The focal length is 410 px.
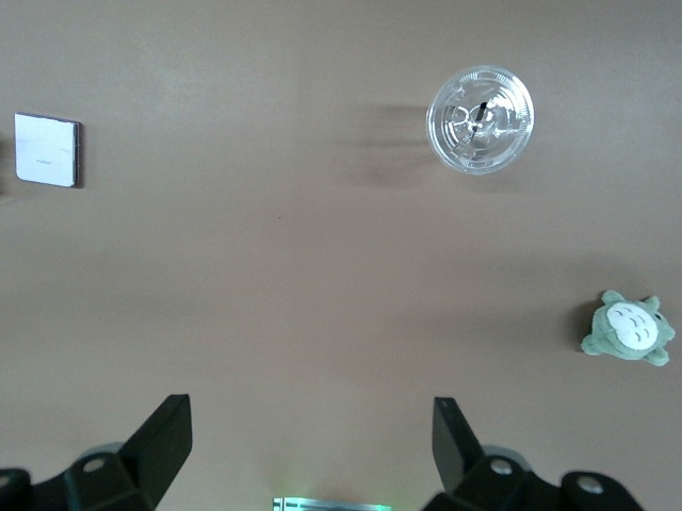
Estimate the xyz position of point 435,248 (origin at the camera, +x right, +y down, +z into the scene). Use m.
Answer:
(0.125, -0.012, 0.564)

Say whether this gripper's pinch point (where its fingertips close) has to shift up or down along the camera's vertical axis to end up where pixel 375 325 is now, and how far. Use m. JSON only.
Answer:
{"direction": "down", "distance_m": 0.038}

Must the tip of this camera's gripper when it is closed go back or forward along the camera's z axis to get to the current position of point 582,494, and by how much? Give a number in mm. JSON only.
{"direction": "back", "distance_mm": 71}

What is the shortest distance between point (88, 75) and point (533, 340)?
700 millimetres

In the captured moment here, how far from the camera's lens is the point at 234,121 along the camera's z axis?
1.748 ft

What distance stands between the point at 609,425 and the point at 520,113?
0.51 m

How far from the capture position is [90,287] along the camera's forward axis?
1.958 feet

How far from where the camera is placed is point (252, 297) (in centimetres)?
59.1

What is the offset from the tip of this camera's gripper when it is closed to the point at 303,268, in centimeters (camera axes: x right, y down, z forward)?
(-4.6, -4.3, 41.4)

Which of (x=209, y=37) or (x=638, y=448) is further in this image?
(x=638, y=448)

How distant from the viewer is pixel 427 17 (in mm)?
495

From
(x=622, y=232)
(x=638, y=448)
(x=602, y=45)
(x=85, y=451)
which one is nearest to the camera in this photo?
(x=602, y=45)

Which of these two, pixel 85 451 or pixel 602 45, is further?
pixel 85 451

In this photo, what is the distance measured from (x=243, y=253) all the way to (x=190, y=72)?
0.796 ft

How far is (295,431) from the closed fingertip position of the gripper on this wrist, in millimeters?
528

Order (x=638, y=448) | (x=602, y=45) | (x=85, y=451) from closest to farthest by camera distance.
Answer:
(x=602, y=45), (x=638, y=448), (x=85, y=451)

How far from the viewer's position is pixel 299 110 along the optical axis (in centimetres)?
52.6

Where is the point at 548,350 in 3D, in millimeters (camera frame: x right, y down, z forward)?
(296, 136, 594)

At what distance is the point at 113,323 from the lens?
0.61 meters

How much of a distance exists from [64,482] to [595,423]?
71.2 centimetres

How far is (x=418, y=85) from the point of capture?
20.23 inches

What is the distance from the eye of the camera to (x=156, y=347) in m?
0.62

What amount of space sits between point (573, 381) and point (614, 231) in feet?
0.74

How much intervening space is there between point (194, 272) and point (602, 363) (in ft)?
1.98

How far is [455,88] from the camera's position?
0.38 meters

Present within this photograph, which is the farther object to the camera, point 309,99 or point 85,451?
point 85,451

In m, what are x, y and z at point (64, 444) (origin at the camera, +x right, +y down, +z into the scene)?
(-0.455, 0.306, 0.665)
